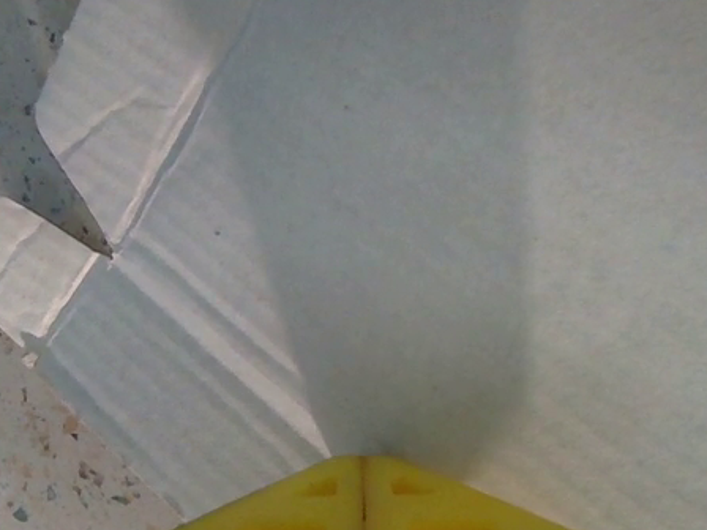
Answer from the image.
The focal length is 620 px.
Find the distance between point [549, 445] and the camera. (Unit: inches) 3.4
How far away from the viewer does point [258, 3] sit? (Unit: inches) 3.8
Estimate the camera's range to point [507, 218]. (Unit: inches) 3.4
